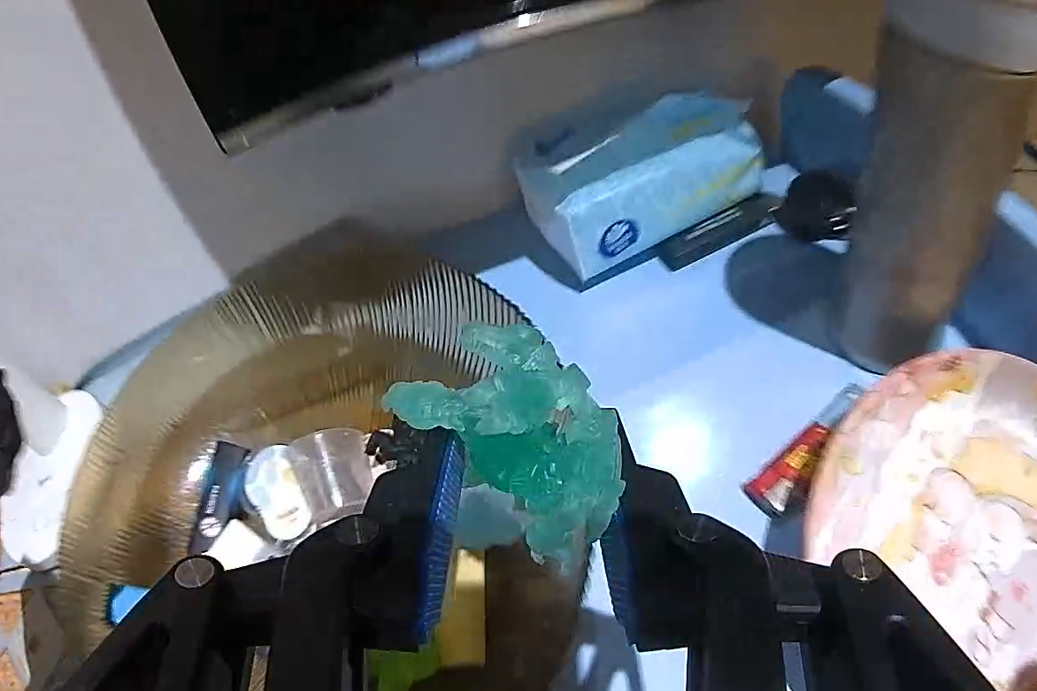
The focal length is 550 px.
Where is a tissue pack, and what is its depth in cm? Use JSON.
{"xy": [635, 180], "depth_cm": 29.1}
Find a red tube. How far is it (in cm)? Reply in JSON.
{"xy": [795, 462], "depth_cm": 20.9}
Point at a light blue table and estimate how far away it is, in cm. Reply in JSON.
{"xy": [689, 365], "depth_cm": 26.9}
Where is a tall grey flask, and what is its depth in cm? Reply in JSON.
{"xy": [936, 162], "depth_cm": 15.3}
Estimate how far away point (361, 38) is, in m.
0.185
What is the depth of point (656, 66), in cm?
34.1
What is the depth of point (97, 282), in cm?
31.6
